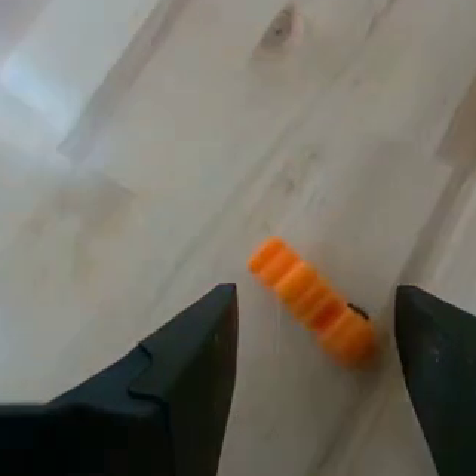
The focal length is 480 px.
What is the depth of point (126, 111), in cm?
15.5
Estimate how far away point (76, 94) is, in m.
0.16
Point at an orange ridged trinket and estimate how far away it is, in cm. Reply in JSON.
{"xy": [309, 303], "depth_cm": 11.3}
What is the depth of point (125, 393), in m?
0.06
